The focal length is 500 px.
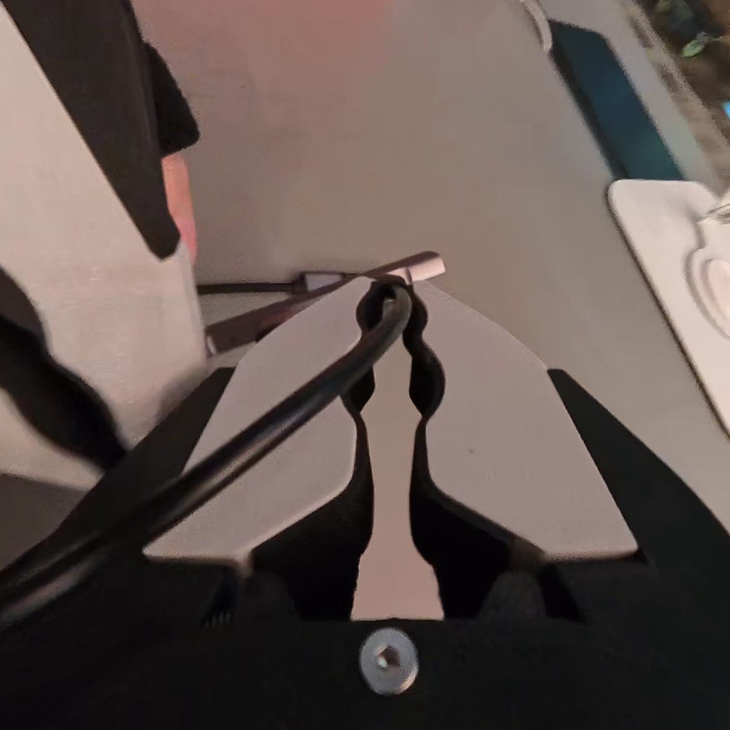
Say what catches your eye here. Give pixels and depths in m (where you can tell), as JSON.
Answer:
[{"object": "white charging stand", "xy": [715, 298], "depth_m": 0.364}, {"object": "dark grey hub", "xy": [251, 324]}, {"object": "black USB-C cable", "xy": [271, 430]}]

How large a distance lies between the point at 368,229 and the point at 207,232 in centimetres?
8.4

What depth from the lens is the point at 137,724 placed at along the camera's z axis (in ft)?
0.17

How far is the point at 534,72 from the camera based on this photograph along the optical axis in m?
0.39

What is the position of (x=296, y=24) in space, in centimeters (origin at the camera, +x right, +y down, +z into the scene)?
(-4.3, -21.7, 29.6)

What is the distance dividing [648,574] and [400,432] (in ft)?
0.57

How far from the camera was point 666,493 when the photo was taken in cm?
7.2

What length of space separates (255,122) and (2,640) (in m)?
0.26

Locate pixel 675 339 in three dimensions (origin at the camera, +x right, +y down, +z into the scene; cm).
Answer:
(22.4, -2.1, 34.4)

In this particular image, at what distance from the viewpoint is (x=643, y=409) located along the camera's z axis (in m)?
0.31

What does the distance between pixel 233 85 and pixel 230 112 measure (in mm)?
20

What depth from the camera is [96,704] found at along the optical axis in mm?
53

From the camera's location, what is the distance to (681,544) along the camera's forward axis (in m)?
0.07

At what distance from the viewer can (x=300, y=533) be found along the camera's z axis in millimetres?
71

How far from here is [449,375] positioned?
0.09m
